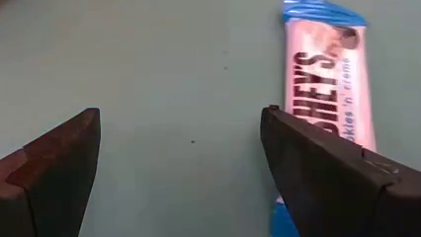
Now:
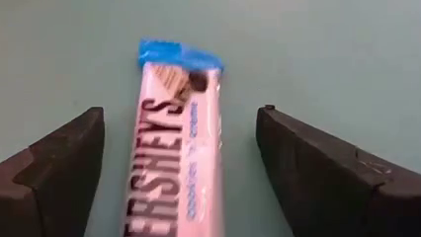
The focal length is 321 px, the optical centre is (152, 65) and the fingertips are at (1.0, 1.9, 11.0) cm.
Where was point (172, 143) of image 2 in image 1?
[328, 94]
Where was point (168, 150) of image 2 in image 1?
[325, 100]
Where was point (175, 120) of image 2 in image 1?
[329, 73]
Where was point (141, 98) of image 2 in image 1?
[291, 51]
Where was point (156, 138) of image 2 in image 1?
[313, 89]
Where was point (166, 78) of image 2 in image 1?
[315, 34]
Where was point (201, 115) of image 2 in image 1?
[351, 71]
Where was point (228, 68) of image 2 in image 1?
[372, 26]
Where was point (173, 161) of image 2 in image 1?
[330, 110]
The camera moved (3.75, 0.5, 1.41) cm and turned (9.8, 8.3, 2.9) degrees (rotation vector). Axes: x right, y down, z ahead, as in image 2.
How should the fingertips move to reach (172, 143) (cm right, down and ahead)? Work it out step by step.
Match in image 1: (328, 94)
Lens distortion: small
Without the rotation = (328, 94) rotated by (-9.8, -8.3, -2.9) degrees = (278, 139)
Shift in x = 278 - 172 = 106 px
Pixels from centre = 278 - 152 = 126 px
Depth = (focal length · move right - pixels from centre · move ahead) / shift = (321 · 3.75 - 126 · 1.41) / 106 = (1203.75 - 177.66) / 106 = 1026.09 / 106 = 9.7 cm
Right of the camera = (x - centre x) · depth / focal length = (172 - 152) · 9.7 / 321 = 0.6 cm
Down from the camera = (y - centre y) · depth / focal length = (143 - 65) · 9.7 / 321 = 2.4 cm
Offset = (right, down, depth) - fingertips = (0.6, 2.4, 9.7) - (1.0, 1.9, 11.0) = (-0.4, 0.5, -1.3) cm
Between the fingers? yes
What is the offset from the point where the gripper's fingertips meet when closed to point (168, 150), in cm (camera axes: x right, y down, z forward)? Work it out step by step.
Match in image 1: (325, 100)
Lens distortion: small
Without the rotation = (325, 100) rotated by (-9.8, -8.3, -2.9) degrees = (276, 146)
Shift in x = 276 - 168 = 108 px
Pixels from centre = 276 - 152 = 124 px
Depth = (focal length · move right - pixels from centre · move ahead) / shift = (321 · 3.75 - 124 · 1.41) / 108 = (1203.75 - 174.84) / 108 = 1028.91 / 108 = 9.5 cm
Right of the camera = (x - centre x) · depth / focal length = (168 - 152) · 9.5 / 321 = 0.5 cm
Down from the camera = (y - centre y) · depth / focal length = (150 - 65) · 9.5 / 321 = 2.5 cm
Offset = (right, down, depth) - fingertips = (0.5, 2.5, 9.5) - (1.0, 1.9, 11.0) = (-0.5, 0.6, -1.5) cm
Between the fingers? yes
